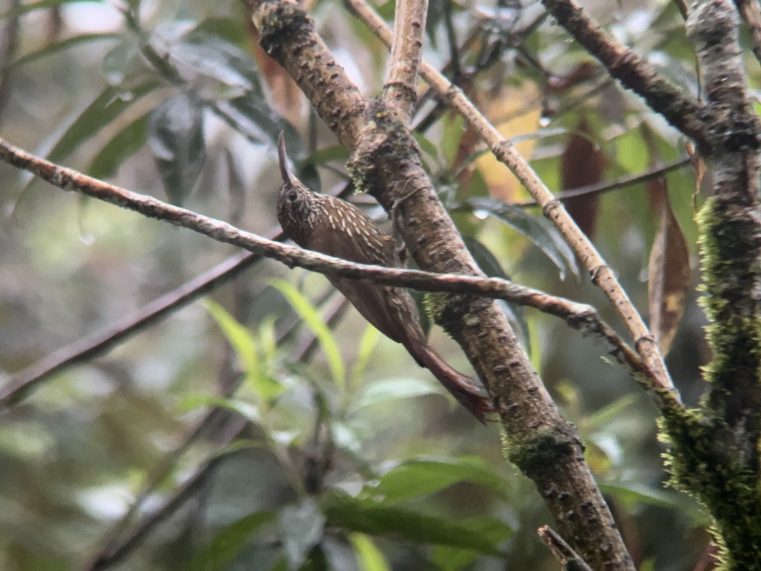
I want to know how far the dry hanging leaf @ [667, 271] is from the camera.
533 mm
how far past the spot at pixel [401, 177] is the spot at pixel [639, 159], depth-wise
286 mm
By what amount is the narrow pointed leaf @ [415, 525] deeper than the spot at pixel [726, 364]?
213 mm
